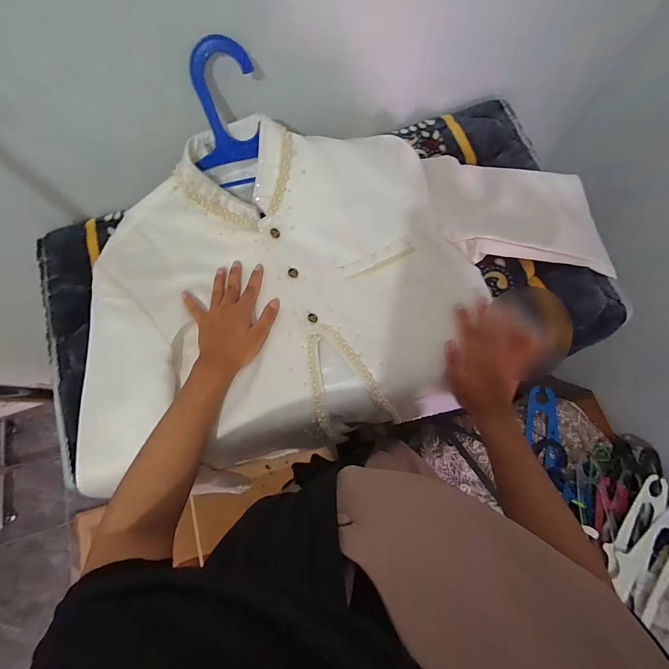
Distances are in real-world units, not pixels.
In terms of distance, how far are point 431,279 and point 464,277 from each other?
42mm

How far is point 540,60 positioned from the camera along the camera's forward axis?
0.594m

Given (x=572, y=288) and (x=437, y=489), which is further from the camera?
(x=572, y=288)

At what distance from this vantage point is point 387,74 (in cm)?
47.4

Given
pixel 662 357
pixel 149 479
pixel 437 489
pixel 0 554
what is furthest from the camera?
pixel 0 554

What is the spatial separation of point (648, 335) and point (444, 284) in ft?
1.583

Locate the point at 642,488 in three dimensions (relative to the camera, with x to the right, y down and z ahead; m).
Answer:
(0.652, 0.325, 0.683)

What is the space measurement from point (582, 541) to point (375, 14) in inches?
26.35

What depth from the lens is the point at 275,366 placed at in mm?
426

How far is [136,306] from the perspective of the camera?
1.396 feet

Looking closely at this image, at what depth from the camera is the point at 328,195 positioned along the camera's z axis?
450mm

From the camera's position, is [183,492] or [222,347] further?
[222,347]

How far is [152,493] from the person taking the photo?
0.335 metres

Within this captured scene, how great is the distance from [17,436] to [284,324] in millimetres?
1615

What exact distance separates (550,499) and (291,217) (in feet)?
1.562

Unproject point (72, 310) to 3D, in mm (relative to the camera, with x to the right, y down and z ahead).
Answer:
(-383, -35, 473)

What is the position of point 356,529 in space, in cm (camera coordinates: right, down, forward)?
(1.9, 16.3, 27.0)

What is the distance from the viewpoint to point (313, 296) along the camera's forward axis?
455mm

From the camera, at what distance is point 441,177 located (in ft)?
1.503

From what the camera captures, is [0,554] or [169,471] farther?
[0,554]

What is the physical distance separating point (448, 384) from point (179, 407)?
0.337 m

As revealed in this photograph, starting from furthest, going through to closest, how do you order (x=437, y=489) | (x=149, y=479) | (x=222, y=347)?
(x=222, y=347) > (x=149, y=479) > (x=437, y=489)

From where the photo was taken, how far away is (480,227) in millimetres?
430
